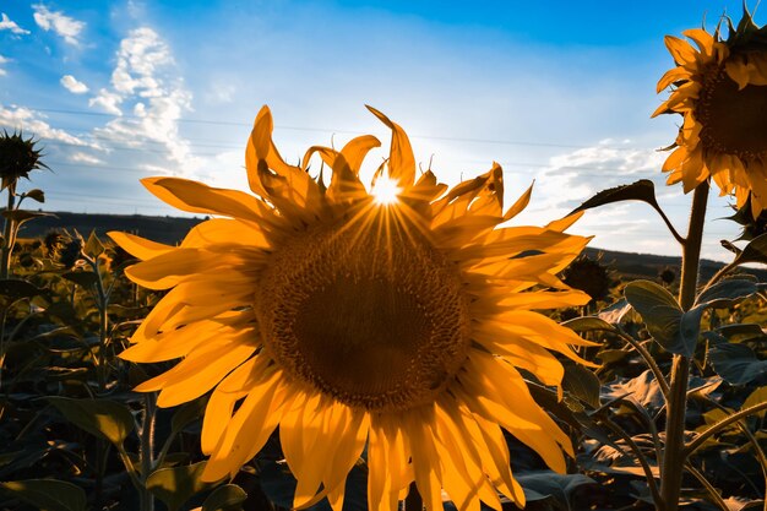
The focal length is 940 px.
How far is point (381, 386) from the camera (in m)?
0.645
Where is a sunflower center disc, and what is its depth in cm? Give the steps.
Position in the image: (364, 316)
Endpoints: (264, 282), (467, 348)
Span in the image = √((467 - 264)² + (348 - 282)²) = 213 px
True span ≈ 14.6 cm
Depth = focal length × true span / span in the image = 940 × 14.6 / 213 = 64.4 cm
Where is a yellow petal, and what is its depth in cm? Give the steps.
Position in the image: (208, 199)
Endpoints: (141, 181), (273, 216)
Span in the image = √((273 - 141)² + (216 - 181)²) = 137 px
True span ≈ 9.0 cm
Depth = focal length × true span / span in the image = 940 × 9.0 / 137 = 61.8 cm
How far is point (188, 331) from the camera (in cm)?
65.6
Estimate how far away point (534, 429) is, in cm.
62.6
